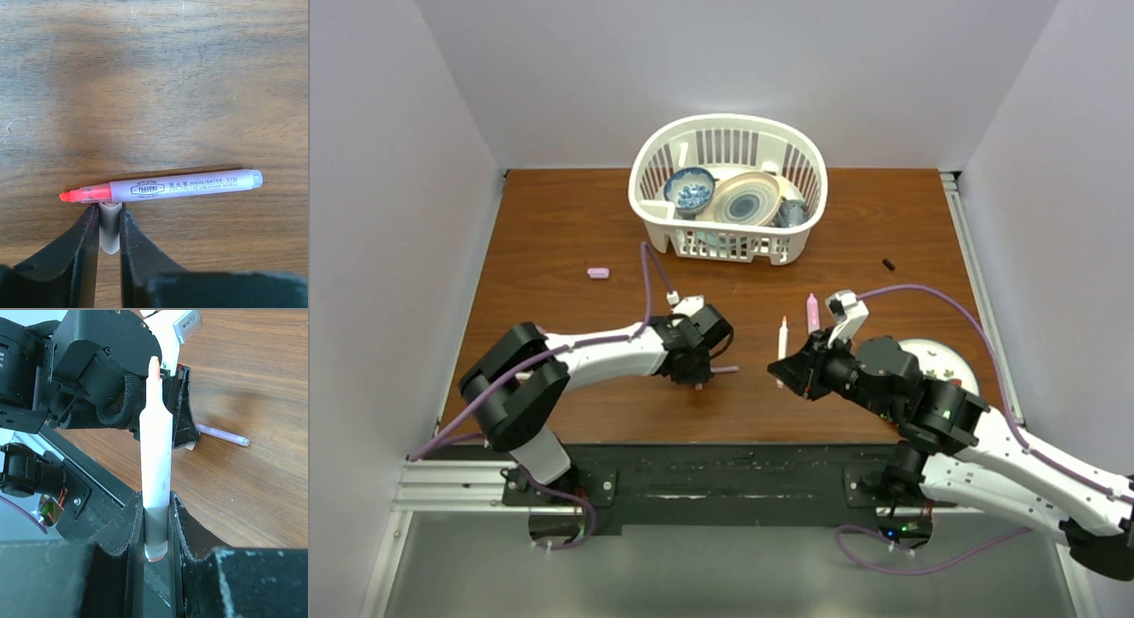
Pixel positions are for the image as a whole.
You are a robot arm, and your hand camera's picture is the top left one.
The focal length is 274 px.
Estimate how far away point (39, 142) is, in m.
0.130
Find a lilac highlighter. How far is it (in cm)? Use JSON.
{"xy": [175, 187], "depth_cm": 14.0}
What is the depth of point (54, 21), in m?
0.109
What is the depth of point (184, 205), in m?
0.156
